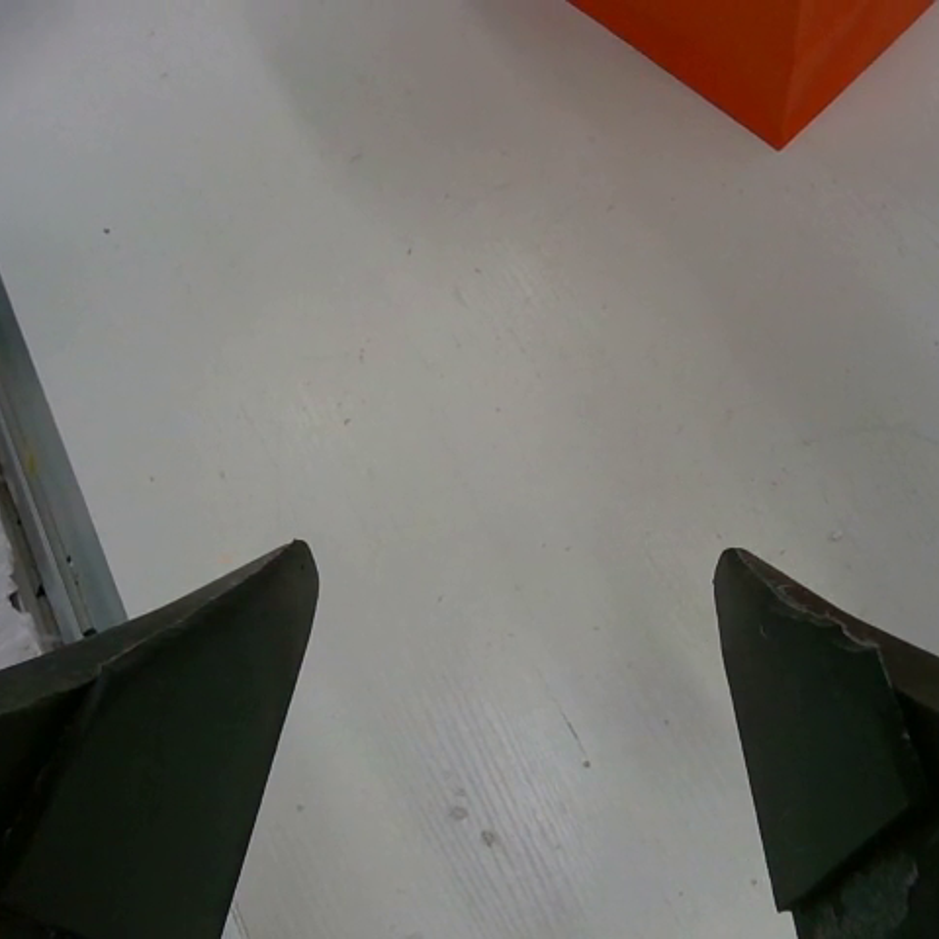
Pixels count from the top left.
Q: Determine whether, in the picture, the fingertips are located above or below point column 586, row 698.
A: Above.
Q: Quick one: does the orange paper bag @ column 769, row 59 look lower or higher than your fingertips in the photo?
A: Higher.
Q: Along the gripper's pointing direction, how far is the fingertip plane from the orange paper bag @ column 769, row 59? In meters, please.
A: About 0.245 m.
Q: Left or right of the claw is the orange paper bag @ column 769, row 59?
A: Right.
